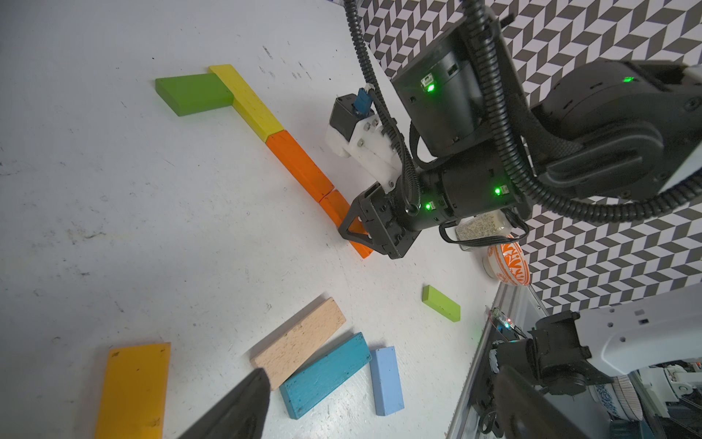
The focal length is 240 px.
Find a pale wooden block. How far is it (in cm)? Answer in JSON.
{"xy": [298, 343], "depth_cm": 22.3}
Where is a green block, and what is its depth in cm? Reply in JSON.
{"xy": [193, 93], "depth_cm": 24.7}
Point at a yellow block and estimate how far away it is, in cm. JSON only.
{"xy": [132, 404], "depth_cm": 14.8}
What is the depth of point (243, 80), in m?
0.291
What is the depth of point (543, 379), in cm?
31.5
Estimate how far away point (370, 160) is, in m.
0.236
